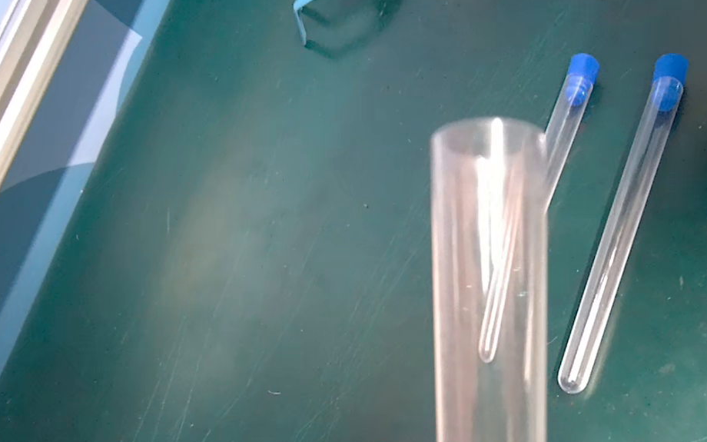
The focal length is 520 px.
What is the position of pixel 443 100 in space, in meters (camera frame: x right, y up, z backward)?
(0.056, 0.065, -0.327)

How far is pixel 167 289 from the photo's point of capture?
0.40 metres

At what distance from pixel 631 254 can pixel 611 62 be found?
105mm

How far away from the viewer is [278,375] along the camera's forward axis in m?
0.31

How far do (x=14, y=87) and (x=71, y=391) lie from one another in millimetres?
197

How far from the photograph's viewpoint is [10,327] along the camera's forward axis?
0.48 m

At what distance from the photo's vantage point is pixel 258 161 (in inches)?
15.70

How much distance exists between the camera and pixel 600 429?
0.632 ft

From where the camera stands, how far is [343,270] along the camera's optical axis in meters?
0.31

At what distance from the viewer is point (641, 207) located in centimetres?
22.6

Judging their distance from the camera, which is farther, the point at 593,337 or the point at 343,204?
the point at 343,204

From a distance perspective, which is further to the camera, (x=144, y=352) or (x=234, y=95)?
(x=234, y=95)

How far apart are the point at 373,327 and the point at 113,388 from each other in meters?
0.20

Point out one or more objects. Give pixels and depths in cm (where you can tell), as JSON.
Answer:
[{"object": "blue stopper", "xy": [582, 74], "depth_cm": 26.6}, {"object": "clear test tube", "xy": [490, 370]}]

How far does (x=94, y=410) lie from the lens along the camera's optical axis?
0.39m

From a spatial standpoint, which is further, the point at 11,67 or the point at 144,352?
the point at 11,67

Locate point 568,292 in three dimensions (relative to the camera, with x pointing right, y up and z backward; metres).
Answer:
(0.100, -0.030, -0.229)

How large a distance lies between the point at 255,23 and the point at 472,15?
0.627 feet
